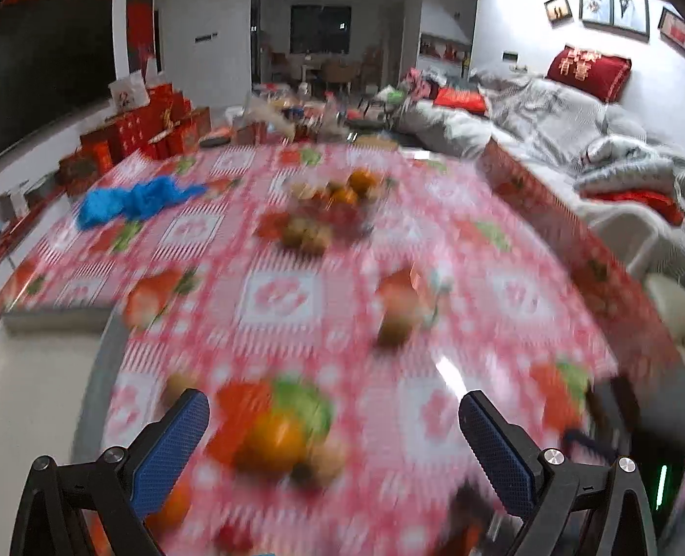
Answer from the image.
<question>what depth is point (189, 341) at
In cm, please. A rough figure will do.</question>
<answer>22cm.</answer>
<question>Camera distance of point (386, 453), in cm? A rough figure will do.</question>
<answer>17cm.</answer>
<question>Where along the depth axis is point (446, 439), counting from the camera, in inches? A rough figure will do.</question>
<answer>7in.</answer>
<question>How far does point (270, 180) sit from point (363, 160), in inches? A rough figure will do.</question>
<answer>7in.</answer>
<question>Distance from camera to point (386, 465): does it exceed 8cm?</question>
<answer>Yes.</answer>
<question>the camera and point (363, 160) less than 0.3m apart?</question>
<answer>No.</answer>
